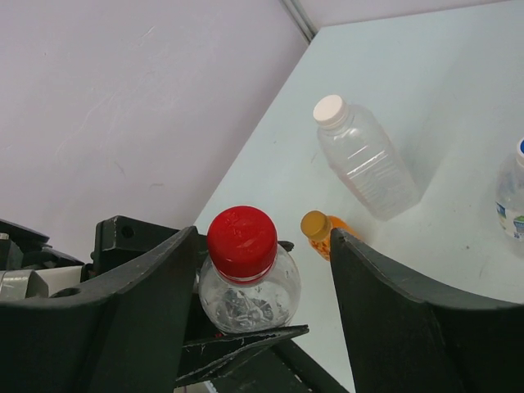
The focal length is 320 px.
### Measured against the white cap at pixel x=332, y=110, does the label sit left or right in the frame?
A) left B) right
B

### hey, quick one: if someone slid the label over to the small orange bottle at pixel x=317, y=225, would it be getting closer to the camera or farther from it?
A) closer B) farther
B

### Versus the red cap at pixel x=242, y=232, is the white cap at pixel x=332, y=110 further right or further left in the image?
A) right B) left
A

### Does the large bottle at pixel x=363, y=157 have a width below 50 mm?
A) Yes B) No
B

